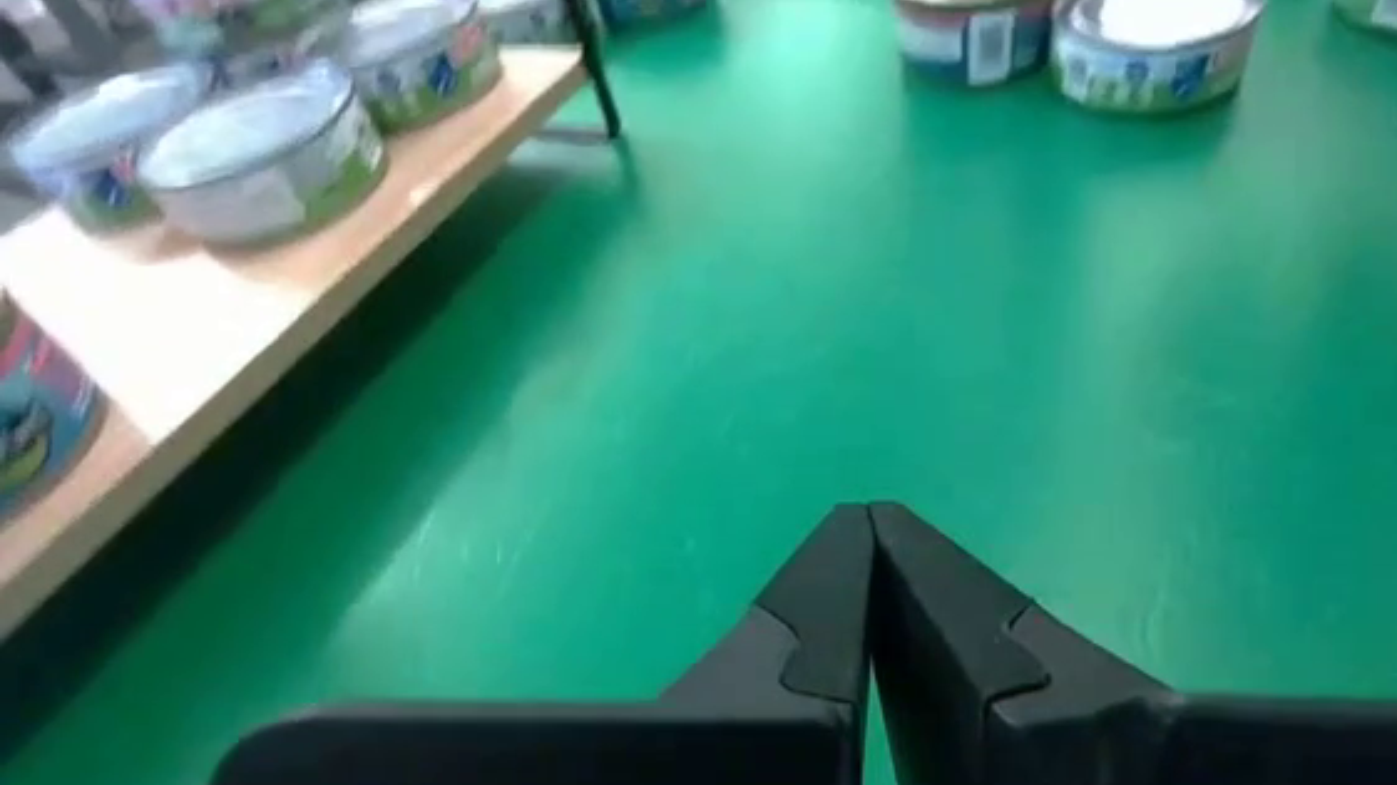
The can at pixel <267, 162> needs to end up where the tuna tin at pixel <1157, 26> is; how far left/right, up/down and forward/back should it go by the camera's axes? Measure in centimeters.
Right 34.4 cm, then up 7.4 cm, then forward 5.3 cm
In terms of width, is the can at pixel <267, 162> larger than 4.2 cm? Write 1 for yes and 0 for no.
1
